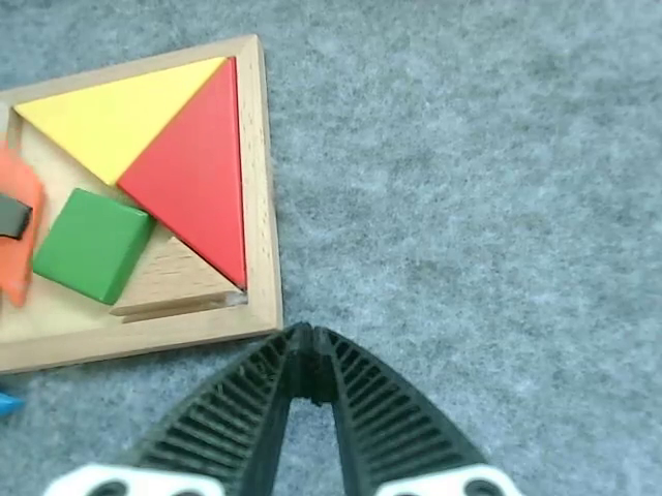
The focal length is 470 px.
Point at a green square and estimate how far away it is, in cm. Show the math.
Pixel: (90, 250)
Edges: (71, 288), (115, 200)
Size in pixels = √((115 − 71)² + (288 − 200)²) = 98 px
Actual size ≈ 3.4 cm
Depth = focal length × actual size ÷ size in pixels = 470 × 3.4 ÷ 98 = 16.3 cm
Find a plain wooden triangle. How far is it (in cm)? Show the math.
Pixel: (173, 278)
Edges: (169, 240), (176, 306)
Size in pixels = √((176 − 169)² + (306 − 240)²) = 66 px
Actual size ≈ 2.3 cm
Depth = focal length × actual size ÷ size in pixels = 470 × 2.3 ÷ 66 = 16.4 cm
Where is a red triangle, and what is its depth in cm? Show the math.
Pixel: (184, 180)
Edges: (120, 178), (240, 172)
Size in pixels = √((240 − 120)² + (178 − 172)²) = 120 px
Actual size ≈ 4.5 cm
Depth = focal length × actual size ÷ size in pixels = 470 × 4.5 ÷ 120 = 17.6 cm
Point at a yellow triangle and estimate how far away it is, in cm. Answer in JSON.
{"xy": [104, 123], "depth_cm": 18.0}
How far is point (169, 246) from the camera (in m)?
0.16
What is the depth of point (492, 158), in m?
0.16
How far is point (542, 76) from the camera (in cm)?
16.2
